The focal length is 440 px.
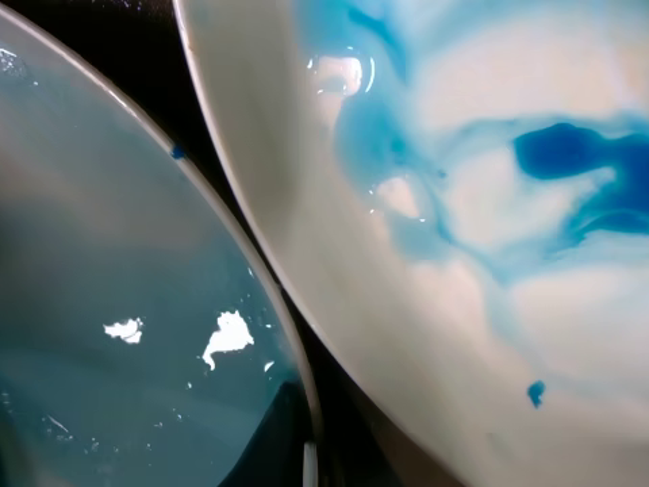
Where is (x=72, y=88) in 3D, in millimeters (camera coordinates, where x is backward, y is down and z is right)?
(-88, -32, -52)

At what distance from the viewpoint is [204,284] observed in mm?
96

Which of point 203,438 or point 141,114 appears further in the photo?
point 203,438

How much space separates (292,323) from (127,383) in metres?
0.051

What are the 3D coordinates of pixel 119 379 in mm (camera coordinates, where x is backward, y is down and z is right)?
(-111, 35, -53)

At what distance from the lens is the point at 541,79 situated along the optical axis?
69 millimetres

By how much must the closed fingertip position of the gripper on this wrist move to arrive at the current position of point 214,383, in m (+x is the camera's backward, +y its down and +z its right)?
(-0.009, -0.001, -0.024)

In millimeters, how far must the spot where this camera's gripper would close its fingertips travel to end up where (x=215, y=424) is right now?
30

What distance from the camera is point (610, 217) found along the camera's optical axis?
7.4 centimetres

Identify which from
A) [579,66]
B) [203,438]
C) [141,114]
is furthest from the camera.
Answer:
[203,438]

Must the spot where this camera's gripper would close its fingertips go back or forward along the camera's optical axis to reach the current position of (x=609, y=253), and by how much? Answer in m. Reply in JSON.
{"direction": "back", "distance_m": 0.018}

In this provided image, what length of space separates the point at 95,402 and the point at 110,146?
0.229ft

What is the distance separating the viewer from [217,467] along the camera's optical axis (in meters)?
0.112

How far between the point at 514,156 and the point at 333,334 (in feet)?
0.159

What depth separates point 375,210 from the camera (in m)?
0.085

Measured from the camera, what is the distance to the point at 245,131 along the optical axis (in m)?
0.083

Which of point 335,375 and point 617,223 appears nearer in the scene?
point 617,223

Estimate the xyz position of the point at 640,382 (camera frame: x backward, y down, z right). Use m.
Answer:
(-0.082, 0.026, 0.059)

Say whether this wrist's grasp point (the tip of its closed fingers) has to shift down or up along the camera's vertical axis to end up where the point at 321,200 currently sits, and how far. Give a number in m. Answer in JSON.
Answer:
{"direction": "up", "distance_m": 0.043}

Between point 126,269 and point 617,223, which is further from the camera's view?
point 126,269

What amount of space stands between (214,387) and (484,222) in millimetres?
72

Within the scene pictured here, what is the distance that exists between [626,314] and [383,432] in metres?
0.052

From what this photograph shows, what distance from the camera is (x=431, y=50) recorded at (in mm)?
70

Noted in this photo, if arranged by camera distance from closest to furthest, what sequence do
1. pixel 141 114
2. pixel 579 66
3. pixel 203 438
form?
1. pixel 579 66
2. pixel 141 114
3. pixel 203 438

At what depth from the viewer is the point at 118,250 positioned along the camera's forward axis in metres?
0.098

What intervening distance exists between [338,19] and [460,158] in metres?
0.031

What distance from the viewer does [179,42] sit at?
84 millimetres
